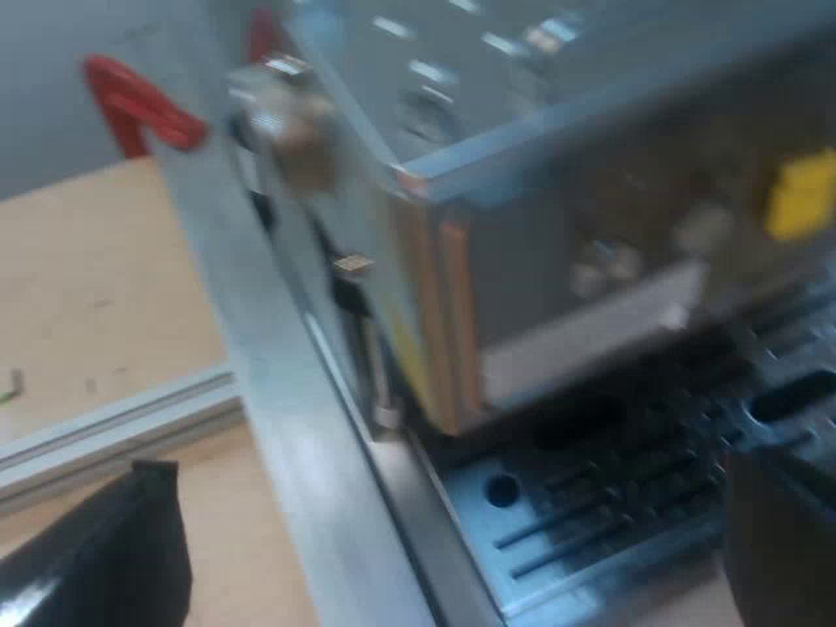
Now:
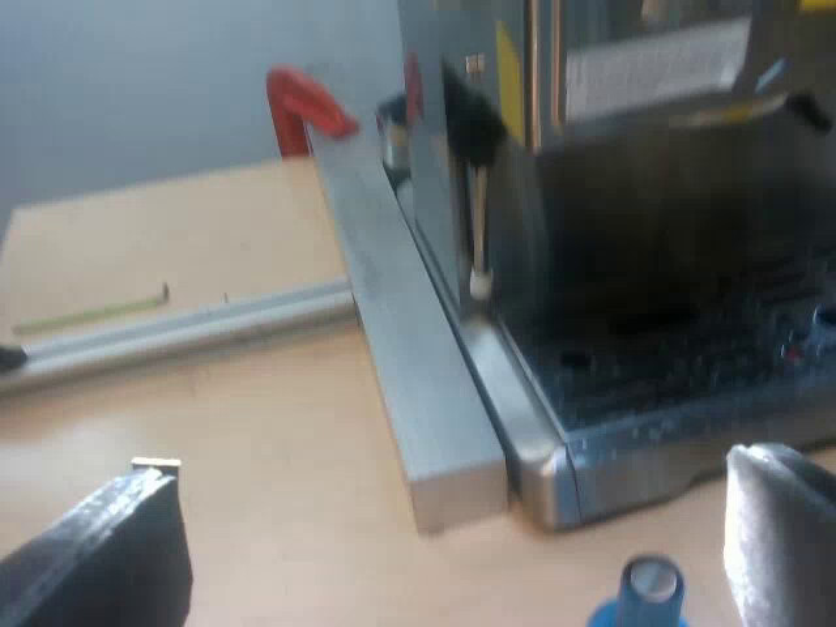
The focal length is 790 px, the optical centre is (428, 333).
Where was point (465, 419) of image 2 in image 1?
[385, 583]
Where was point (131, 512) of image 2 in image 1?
on the gripper
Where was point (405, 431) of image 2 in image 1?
[319, 607]
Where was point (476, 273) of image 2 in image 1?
[381, 406]
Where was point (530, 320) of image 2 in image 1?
[445, 435]
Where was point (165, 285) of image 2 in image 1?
[14, 372]
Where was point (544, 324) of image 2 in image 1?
[460, 440]
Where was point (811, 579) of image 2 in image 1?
on the gripper
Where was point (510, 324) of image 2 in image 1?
[422, 443]
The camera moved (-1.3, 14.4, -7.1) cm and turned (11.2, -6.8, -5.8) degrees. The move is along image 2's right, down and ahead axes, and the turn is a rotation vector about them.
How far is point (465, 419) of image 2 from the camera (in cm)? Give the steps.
Match in image 1: (385, 583)
Lens distortion: small
Without the rotation = (385, 583) rotated by (-11.2, 6.8, 5.8) degrees = (444, 765)
Shift in y = 765 - 419 = 346 px
Pixels from centre = 765 - 333 = 432 px
Depth = (focal length × move down - pixels from centre × move ahead) / shift = (790 × 14.4 - 432 × (-7.1)) / 346 = (11376 - (-3067.2)) / 346 = 14443.2 / 346 = 41.7 cm
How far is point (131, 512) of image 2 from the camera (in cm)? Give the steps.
Match in image 1: it moves with the camera, so can't triangulate
Estimated depth ≈ 10.1 cm
